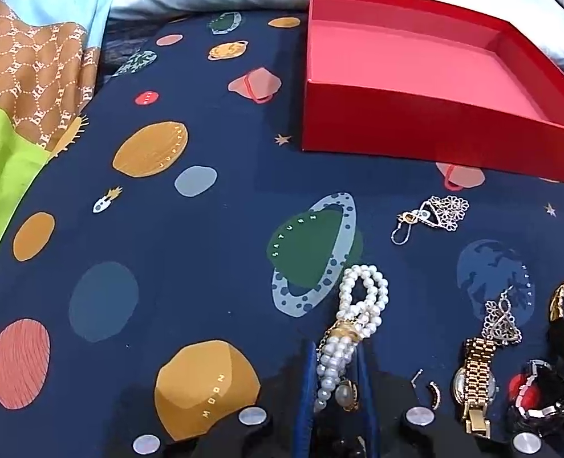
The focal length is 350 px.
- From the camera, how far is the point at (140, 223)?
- 18.1 centimeters
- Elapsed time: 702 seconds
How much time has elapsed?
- 702 seconds
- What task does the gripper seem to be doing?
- Picking up jewelry
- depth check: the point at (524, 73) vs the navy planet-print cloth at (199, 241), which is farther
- The point at (524, 73)
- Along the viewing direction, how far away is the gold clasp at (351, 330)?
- 12.0 centimeters
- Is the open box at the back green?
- No, the box is red.
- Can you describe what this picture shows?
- A dark gripper is at a string of white pearls on a navy planet-print cloth, with a gold watch, chains and other jewelry nearby and an open red box at the back.
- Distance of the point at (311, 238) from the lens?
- 17.4 centimeters
